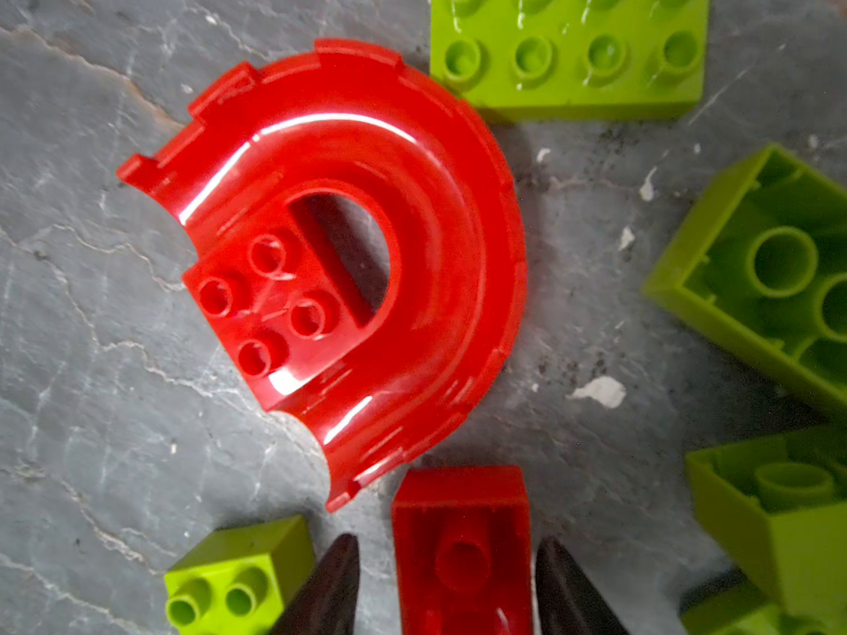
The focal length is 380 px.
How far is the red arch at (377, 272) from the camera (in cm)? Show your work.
Physical size ≈ 9.4 cm
Endpoints: (243, 63), (468, 413)
Apparent size = √((468 - 243)² + (413 - 63)²) = 416 px
Depth = focal length × physical size / apparent size = 380 × 9.4 / 416 = 8.6 cm
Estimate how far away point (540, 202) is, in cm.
10.1
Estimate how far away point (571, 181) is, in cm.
10.0
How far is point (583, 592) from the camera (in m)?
0.076
